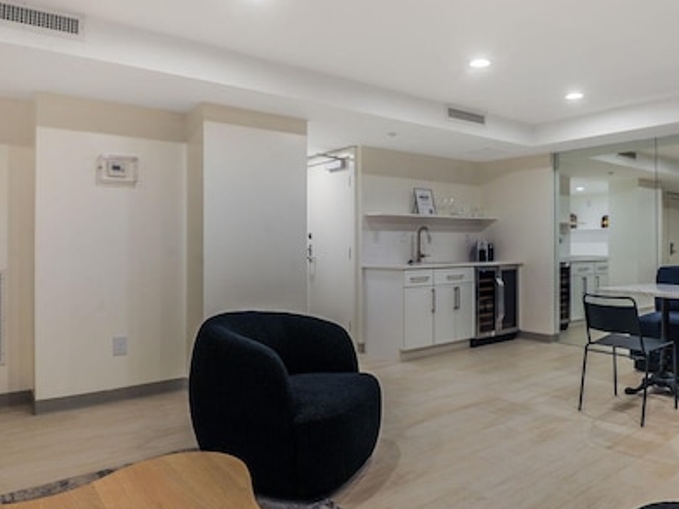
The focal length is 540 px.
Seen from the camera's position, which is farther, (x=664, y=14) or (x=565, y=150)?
(x=565, y=150)

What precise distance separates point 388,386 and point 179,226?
2210mm

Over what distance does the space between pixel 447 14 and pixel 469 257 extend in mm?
4271

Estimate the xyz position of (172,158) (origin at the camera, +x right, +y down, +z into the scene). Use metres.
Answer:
(-1.36, -0.80, 4.65)

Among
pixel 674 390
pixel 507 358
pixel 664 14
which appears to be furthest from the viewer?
pixel 507 358

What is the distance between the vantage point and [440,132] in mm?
5261

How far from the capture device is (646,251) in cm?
550

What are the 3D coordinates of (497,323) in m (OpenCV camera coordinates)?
(1.90, 0.83, 6.34)

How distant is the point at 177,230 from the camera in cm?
467

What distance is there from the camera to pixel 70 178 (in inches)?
167

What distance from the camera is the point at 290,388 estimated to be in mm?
2711

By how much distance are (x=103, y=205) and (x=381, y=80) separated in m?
2.39

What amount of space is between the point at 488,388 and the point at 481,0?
3.00 metres

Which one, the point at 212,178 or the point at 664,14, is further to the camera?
the point at 212,178

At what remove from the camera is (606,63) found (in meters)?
3.83

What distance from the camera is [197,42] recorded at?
12.2 ft

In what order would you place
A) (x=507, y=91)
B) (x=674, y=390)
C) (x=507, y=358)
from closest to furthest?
1. (x=674, y=390)
2. (x=507, y=91)
3. (x=507, y=358)

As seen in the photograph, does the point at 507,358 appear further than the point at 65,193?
Yes

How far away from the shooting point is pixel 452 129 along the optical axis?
17.0ft

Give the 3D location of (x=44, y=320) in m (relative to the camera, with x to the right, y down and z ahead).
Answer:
(-2.09, 0.47, 4.16)

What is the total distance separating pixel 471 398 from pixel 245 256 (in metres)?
2.12

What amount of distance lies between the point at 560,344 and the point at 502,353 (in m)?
0.89

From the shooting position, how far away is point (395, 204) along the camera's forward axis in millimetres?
6334
